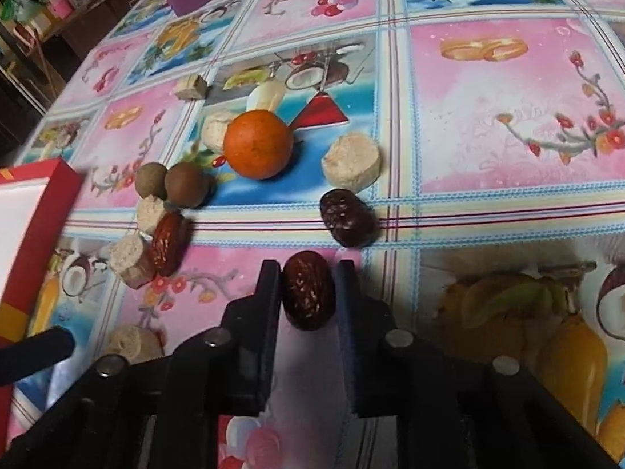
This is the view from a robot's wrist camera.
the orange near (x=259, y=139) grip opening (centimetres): 3
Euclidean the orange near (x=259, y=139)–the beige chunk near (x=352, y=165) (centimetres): 4
